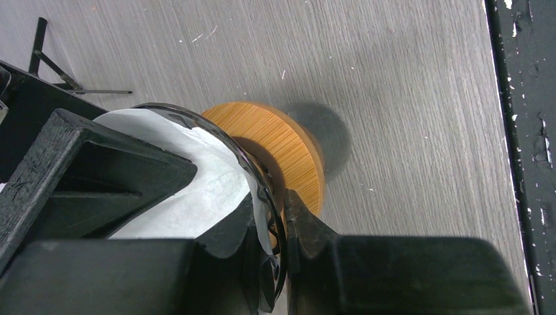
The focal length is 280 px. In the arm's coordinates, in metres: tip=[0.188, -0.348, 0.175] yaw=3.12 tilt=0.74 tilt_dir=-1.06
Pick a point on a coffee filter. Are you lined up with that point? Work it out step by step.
Coffee filter: pixel (197, 190)
Where the gripper would land, going straight down: (287, 181)
Gap right in the image ≈ -0.042 m
Gap up in the image ≈ -0.002 m
Image right, in the arm's axes = (cos(yaw), sin(yaw)) = (cos(3.12), sin(3.12)) = (-1.000, 0.022)
Image up, in the arm's axes = (-sin(yaw), cos(yaw)) = (-0.022, -1.000)
Move = gap right × image right + gap up × image up = -0.042 × (-1.000, 0.022) + (-0.002) × (-0.022, -1.000) = (0.042, 0.001) m
Goal = tip + move = (0.188, -0.348) + (0.042, 0.001) = (0.230, -0.347) m
Length of the move = √(0.042² + 0.001²) = 0.042 m
Lined up (within 0.02 m)? 0.042 ≥ 0.02, so no
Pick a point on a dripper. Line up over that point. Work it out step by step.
Dripper: pixel (282, 141)
Where the gripper would land, going straight down: (287, 181)
Gap right in the image ≈ -0.004 m
Gap up in the image ≈ 0.024 m
Image right, in the arm's axes = (cos(yaw), sin(yaw)) = (cos(3.12), sin(3.12)) = (-1.000, 0.022)
Image up, in the arm's axes = (-sin(yaw), cos(yaw)) = (-0.022, -1.000)
Move = gap right × image right + gap up × image up = -0.004 × (-1.000, 0.022) + 0.024 × (-0.022, -1.000) = (0.003, -0.024) m
Goal = tip + move = (0.188, -0.348) + (0.003, -0.024) = (0.191, -0.372) m
Length of the move = √(0.003² + (-0.024)²) = 0.024 m
Already lined up (within 0.02 m)? 0.024 ≥ 0.02, so no
